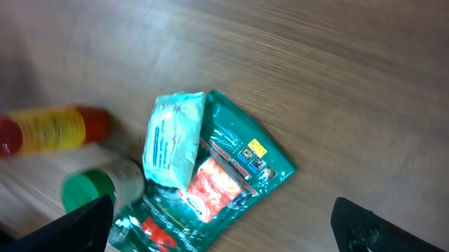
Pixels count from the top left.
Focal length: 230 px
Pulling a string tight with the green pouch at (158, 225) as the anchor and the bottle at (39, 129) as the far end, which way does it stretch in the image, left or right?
Left
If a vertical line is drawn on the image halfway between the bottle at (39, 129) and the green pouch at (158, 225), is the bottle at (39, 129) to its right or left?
Left
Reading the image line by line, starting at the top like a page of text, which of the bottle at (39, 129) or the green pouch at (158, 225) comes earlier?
The bottle
